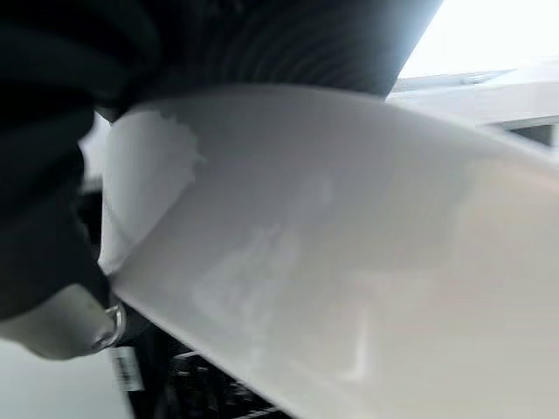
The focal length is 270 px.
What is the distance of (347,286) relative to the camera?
63mm

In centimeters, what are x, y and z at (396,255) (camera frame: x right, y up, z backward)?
(2.9, -0.7, -6.3)

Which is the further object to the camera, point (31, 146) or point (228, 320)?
point (228, 320)

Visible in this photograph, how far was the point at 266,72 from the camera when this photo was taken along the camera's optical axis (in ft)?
0.184

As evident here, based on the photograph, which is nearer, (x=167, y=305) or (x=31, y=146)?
(x=31, y=146)

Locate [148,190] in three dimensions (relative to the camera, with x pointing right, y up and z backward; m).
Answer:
(-0.032, 0.009, -0.075)

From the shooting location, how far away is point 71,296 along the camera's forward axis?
64mm

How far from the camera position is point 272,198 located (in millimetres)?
68

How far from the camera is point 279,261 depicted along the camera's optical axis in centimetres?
6.8

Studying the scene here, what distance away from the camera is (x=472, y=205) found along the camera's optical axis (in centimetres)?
7.0

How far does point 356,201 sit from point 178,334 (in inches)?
2.22

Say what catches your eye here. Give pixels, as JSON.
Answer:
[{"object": "plate", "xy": [349, 263]}]

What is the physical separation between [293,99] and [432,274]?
4.9 centimetres

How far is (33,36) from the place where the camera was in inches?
1.35

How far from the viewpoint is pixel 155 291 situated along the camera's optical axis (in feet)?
0.239
